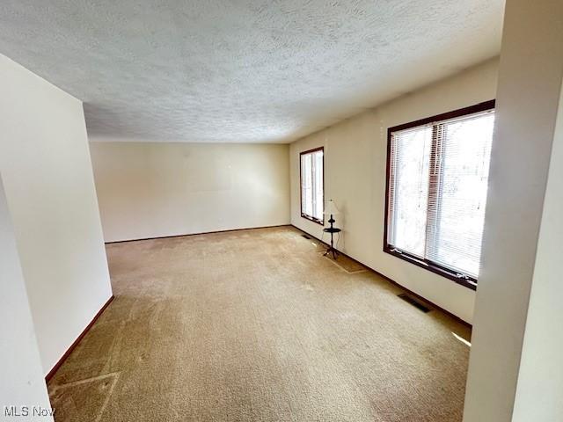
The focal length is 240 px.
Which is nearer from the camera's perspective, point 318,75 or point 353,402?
point 353,402

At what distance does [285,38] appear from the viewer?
1454 millimetres

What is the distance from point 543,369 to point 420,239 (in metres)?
2.04

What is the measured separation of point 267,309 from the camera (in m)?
2.55

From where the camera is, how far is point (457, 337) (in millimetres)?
2062

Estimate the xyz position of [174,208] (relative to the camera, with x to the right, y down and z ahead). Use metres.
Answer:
(-2.63, -0.05, 5.84)

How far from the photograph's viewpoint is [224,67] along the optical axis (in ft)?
5.98

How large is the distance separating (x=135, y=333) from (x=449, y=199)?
3.24 m

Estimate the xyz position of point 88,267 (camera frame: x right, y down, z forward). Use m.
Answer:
(-1.95, 0.57, 2.41)

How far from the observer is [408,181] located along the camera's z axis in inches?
108

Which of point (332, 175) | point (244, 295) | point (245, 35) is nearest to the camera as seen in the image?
point (245, 35)

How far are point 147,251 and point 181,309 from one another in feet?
8.87

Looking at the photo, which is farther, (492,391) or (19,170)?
(19,170)

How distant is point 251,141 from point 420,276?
181 inches

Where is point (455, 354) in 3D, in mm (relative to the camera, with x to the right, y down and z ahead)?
(1361, 1127, 1863)

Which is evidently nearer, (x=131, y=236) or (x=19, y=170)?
(x=19, y=170)

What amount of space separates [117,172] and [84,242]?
12.0 ft

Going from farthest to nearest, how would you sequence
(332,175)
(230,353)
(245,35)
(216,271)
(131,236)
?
1. (131,236)
2. (332,175)
3. (216,271)
4. (230,353)
5. (245,35)

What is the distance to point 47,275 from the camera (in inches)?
70.9

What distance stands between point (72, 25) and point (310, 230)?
487cm

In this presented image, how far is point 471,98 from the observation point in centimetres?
202

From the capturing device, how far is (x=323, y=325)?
2273 mm

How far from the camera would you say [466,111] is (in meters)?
2.06
